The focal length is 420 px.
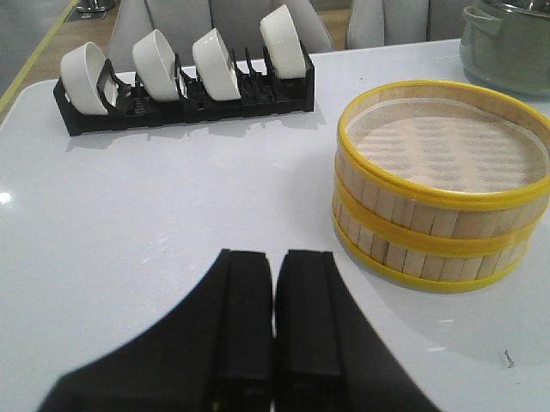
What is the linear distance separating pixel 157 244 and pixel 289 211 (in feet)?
0.541

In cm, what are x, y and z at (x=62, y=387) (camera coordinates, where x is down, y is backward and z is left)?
(3.0, -6.3, 3.1)

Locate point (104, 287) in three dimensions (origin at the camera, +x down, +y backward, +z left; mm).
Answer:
(107, -455, 184)

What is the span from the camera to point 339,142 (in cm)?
44.5

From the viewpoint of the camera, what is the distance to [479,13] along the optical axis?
0.703 meters

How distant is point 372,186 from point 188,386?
35.1 centimetres

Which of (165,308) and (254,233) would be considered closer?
(165,308)

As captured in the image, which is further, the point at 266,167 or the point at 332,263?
the point at 266,167

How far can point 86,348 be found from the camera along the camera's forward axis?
40.2cm

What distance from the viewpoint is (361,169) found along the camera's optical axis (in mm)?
403

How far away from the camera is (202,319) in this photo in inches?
3.21

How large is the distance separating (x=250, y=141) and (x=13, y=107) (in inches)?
17.79

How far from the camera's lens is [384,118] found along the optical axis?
50.3 cm

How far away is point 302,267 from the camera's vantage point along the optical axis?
106mm

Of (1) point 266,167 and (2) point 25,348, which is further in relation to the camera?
(1) point 266,167

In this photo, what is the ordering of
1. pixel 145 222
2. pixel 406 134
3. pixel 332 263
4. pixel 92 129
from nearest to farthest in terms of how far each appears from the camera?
pixel 332 263 < pixel 406 134 < pixel 145 222 < pixel 92 129

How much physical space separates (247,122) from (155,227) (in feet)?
0.855

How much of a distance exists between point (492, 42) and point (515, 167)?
0.369 metres

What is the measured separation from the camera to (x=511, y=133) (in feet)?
1.538

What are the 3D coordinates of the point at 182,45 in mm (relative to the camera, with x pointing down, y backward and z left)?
(-327, -974, 214)

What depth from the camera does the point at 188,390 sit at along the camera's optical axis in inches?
2.48

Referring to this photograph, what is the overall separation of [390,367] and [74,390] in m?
0.051

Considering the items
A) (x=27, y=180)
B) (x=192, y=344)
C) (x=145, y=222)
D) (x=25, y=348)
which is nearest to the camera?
(x=192, y=344)
